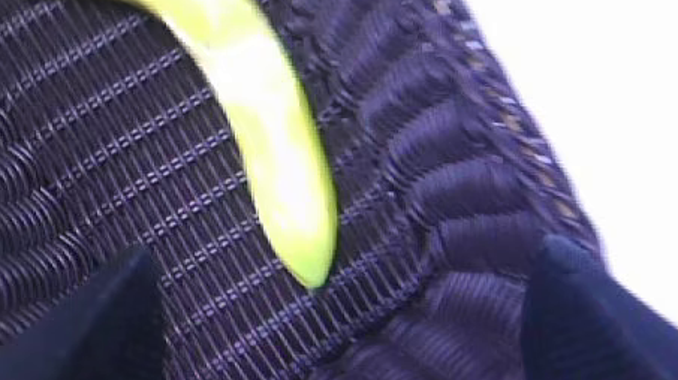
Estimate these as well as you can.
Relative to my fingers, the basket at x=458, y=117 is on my right.
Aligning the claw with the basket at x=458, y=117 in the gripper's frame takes 44 mm to the right and 29 mm down.
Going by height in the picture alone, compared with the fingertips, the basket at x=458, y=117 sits higher.
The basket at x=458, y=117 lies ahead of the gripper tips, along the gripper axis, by 154 mm.
